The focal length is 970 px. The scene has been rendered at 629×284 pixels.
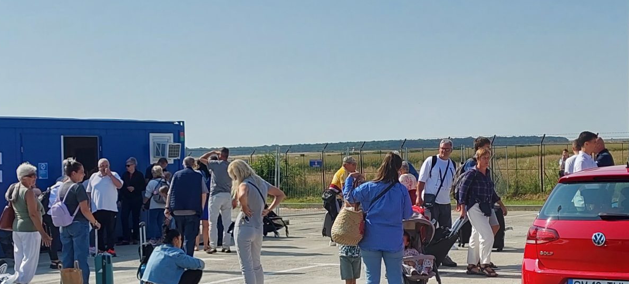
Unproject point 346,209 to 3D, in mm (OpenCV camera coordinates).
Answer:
(284, 602, 8717)

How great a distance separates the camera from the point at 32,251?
1124cm

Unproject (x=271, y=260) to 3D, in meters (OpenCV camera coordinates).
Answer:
(-0.69, 1.92, 15.78)

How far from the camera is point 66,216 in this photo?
11.2 m

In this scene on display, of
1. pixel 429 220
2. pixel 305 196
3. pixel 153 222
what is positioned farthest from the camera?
pixel 305 196

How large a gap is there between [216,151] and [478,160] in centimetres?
486

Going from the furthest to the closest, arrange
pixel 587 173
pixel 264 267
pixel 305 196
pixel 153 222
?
pixel 305 196
pixel 153 222
pixel 264 267
pixel 587 173

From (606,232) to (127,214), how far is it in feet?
44.2

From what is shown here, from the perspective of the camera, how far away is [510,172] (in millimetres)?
37710

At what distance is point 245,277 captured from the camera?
9.86 m

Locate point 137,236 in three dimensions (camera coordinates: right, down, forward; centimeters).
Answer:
(-361, 194, 1992)

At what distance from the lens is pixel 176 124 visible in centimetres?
2174

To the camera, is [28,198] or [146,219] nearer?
[28,198]

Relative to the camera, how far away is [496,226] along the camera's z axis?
12.8m

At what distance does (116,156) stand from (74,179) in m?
9.15

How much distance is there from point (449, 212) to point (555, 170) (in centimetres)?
2267

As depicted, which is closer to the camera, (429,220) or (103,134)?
(429,220)

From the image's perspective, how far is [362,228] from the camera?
8.61 meters

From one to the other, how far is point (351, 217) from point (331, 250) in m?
8.67

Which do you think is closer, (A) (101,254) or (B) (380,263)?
(B) (380,263)

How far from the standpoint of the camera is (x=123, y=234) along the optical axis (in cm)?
1972

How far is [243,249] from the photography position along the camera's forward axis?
1006 centimetres

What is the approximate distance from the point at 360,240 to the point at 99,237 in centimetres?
643
